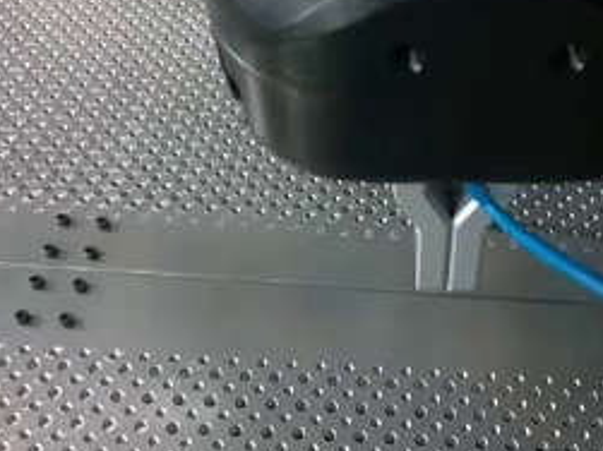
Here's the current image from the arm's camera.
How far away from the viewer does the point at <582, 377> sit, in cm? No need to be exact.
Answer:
50 cm.
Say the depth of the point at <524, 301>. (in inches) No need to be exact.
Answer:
The camera is 21 in from the point at <524, 301>.
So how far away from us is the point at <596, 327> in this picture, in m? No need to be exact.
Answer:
About 0.52 m from the camera.
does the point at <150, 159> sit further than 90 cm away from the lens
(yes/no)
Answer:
No.
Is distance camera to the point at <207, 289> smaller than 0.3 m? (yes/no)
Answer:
No.
